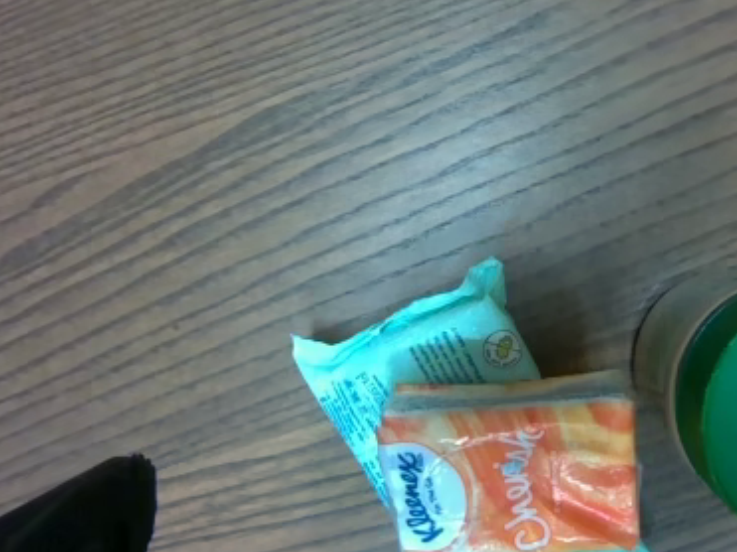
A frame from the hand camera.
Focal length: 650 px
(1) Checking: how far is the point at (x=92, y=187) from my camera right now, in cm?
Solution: 26.5 cm
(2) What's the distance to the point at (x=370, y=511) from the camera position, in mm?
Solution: 249 mm
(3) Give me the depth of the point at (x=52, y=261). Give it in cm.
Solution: 27.0 cm
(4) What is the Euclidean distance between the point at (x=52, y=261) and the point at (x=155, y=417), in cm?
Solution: 7.3 cm
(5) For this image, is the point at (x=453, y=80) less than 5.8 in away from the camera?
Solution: Nope
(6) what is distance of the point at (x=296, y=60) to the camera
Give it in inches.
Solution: 9.7 in
